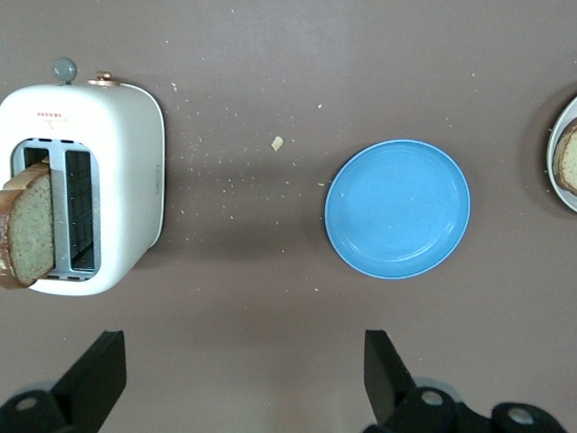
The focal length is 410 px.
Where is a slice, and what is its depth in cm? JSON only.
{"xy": [18, 220], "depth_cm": 36.1}
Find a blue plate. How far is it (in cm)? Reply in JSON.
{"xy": [398, 199], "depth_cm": 56.5}
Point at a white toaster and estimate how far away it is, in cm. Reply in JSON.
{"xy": [99, 128], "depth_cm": 39.3}
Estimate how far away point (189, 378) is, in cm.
64.3
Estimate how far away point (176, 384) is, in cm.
64.6
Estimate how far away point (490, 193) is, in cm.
56.9
